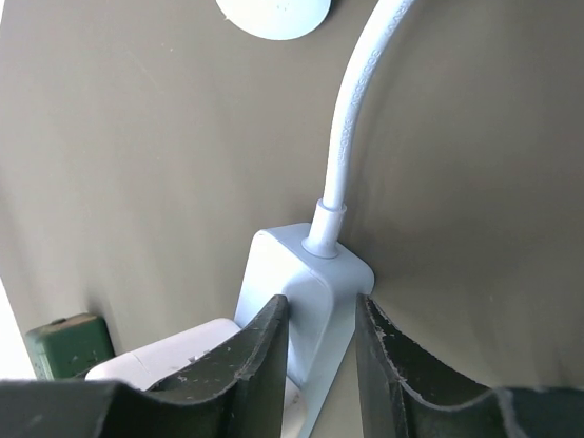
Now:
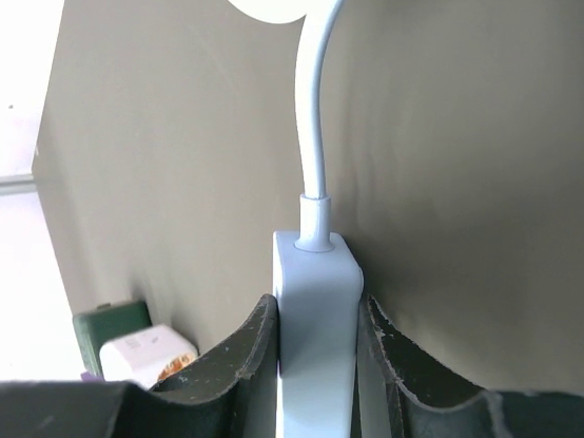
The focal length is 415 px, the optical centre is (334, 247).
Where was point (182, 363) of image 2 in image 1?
hidden
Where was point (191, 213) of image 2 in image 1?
[146, 230]
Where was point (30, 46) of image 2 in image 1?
out of view
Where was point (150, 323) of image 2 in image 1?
[109, 338]
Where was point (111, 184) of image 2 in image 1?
[61, 200]
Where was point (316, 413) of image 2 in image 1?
hidden
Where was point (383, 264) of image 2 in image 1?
hidden
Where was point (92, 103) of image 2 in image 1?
[38, 120]
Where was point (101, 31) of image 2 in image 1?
[46, 50]
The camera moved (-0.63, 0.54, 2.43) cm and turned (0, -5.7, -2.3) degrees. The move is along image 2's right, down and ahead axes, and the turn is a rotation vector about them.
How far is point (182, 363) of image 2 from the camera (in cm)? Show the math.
In image 1: hidden, so can't triangulate
Estimated depth: about 30.6 cm
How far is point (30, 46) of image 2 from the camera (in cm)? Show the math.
In image 1: out of view, so can't triangulate
Estimated depth: about 45.7 cm
